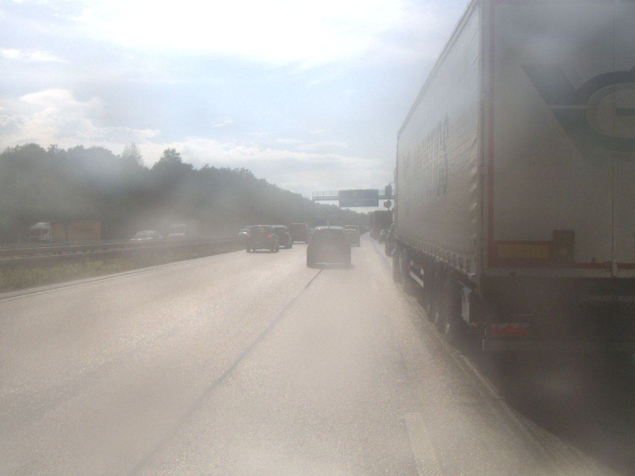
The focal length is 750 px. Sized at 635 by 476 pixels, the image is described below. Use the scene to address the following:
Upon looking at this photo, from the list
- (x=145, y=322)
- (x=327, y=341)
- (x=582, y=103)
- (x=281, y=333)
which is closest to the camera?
(x=582, y=103)

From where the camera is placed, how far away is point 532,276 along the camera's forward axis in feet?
24.2

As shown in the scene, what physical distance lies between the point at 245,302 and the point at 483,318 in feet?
28.4

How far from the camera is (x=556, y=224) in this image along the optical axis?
7.39 m

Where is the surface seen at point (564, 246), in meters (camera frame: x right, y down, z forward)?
(2.30, 0.08, 7.15)

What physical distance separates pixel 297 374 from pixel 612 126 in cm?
384

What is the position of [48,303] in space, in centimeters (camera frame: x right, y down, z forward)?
(-534, 124, 1477)

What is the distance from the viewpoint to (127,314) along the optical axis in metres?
12.9

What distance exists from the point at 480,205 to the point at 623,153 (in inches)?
54.1

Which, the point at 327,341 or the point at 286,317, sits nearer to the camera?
the point at 327,341

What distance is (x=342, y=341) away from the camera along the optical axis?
33.9 feet

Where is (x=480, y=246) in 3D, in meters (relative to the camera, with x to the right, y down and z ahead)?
(1.58, 0.08, 7.40)

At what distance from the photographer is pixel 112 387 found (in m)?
6.99

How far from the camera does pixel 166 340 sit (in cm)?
1002

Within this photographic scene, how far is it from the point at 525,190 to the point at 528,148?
0.40 meters

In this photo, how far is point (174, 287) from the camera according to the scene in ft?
60.5

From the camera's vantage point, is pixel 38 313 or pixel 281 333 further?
pixel 38 313

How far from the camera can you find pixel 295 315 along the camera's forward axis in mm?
13365

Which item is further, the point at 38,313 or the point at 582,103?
the point at 38,313

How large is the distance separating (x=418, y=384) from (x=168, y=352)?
3.40 metres

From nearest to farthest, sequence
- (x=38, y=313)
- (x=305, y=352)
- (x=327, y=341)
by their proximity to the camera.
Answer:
1. (x=305, y=352)
2. (x=327, y=341)
3. (x=38, y=313)

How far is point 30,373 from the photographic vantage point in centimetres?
777

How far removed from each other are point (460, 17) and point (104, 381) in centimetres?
483
